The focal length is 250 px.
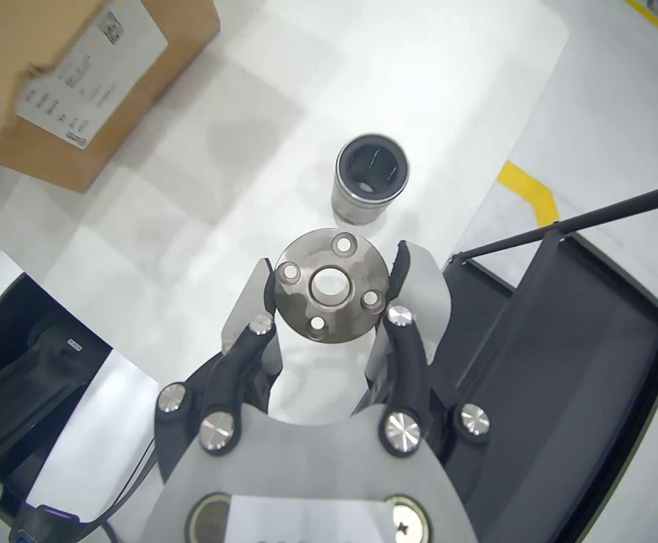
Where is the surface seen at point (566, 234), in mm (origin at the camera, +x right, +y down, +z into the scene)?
(456, -56, 424)

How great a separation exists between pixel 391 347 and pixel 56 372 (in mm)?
797

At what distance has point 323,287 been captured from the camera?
0.233m

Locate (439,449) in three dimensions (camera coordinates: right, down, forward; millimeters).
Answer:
(33, 52, 66)

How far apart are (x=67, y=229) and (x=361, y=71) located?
0.347m

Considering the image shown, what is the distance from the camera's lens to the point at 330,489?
0.049 meters

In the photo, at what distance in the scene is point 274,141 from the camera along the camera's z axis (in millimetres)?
241

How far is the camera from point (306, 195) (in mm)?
238

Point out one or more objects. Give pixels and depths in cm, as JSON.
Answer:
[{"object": "round metal flange", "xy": [330, 286], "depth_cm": 23.3}, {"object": "short metal cylinder", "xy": [370, 180], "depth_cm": 20.6}, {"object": "label", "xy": [93, 77], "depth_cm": 18.2}]

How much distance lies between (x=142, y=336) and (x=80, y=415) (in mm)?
424

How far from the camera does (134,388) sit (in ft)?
1.541

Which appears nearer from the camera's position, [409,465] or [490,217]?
[409,465]

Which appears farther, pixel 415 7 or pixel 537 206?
pixel 537 206

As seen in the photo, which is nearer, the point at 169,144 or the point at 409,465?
the point at 409,465

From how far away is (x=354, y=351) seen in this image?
231 mm

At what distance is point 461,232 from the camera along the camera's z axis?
0.765 feet

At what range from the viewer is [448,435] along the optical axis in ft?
0.220

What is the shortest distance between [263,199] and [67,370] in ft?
2.213
